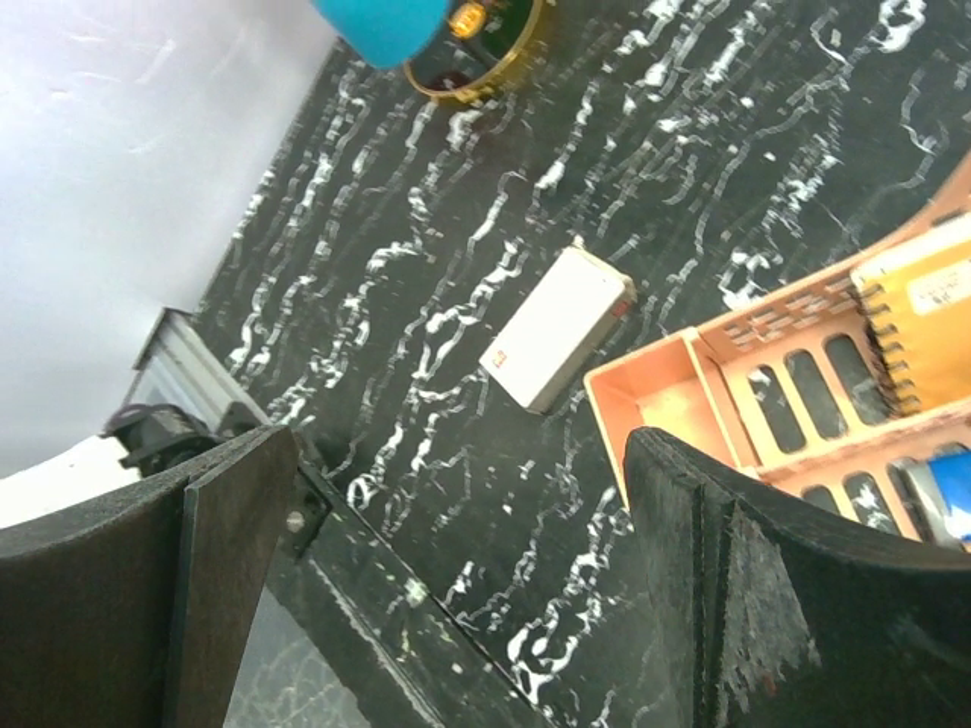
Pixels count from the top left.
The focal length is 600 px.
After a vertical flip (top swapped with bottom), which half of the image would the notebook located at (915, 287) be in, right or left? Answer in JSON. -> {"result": "right"}
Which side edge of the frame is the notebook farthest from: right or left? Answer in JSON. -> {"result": "left"}
